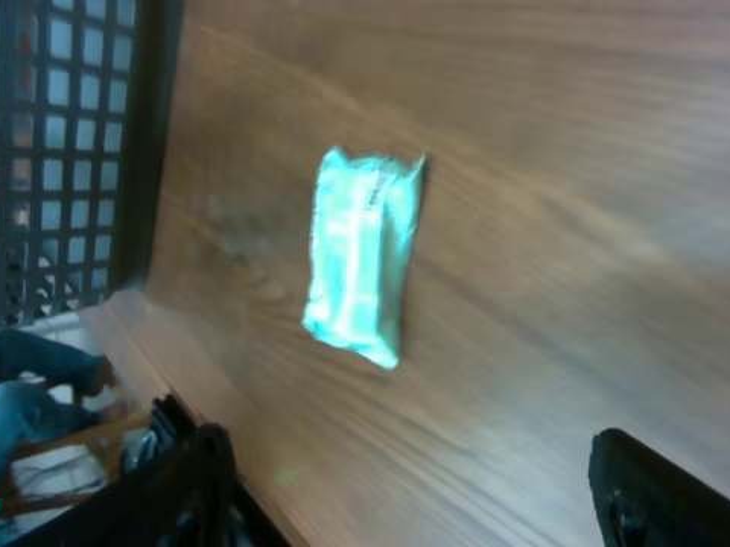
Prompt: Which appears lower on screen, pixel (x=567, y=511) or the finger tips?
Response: pixel (x=567, y=511)

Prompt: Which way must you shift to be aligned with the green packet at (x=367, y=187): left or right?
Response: left

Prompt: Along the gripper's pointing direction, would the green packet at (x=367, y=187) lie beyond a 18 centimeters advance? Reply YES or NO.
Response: YES

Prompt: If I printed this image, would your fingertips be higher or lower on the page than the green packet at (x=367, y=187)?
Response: lower

